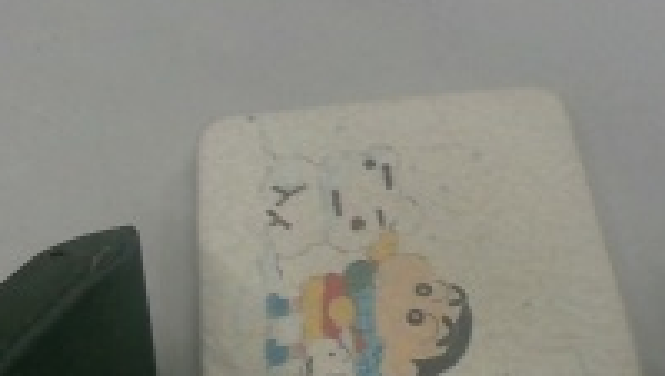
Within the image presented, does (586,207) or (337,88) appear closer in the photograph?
(586,207)

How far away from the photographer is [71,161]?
120mm

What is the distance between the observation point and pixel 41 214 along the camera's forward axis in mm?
115

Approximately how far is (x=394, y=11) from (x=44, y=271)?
78 mm

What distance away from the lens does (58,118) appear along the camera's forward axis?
12.5 centimetres

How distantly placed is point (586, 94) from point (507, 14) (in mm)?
22

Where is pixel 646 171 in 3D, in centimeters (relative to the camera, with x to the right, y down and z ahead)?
(5.0, -0.3, 11.2)

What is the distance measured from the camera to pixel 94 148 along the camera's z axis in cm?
12.1

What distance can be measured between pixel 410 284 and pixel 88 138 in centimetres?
6.0

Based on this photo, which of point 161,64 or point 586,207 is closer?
point 586,207

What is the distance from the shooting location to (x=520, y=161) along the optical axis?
0.107 m

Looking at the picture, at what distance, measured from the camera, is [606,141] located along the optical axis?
0.115 m

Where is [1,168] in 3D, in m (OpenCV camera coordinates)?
(-0.052, -0.003, 0.120)

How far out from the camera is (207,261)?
0.334 ft

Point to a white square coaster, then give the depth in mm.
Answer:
(413, 284), 97 mm

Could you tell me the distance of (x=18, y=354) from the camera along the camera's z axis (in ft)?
0.210
